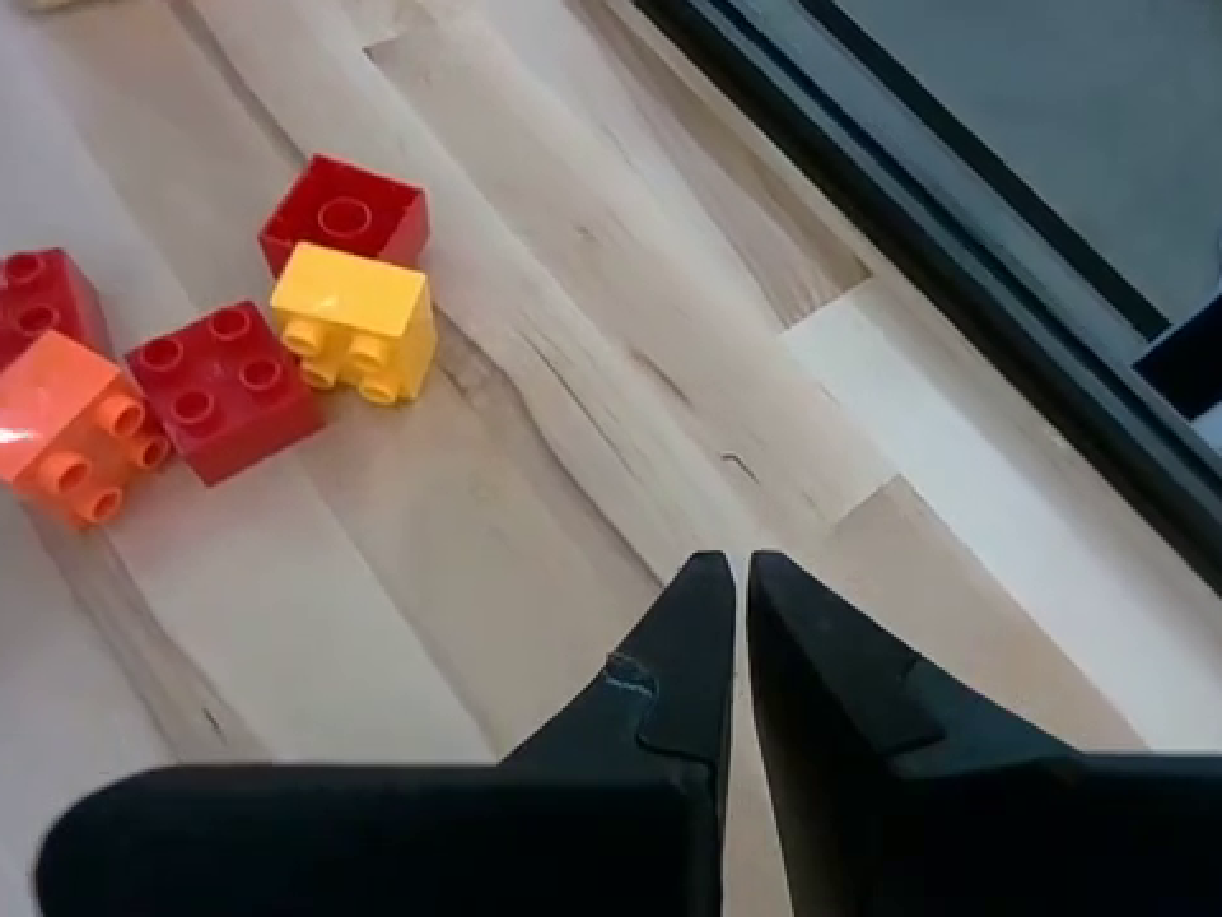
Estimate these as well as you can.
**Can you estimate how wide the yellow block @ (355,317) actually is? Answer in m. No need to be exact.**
0.04m.

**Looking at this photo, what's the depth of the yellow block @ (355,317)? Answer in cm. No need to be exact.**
19cm.

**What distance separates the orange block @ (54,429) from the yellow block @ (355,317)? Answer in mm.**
65mm.

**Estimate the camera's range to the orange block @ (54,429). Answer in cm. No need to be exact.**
17cm.

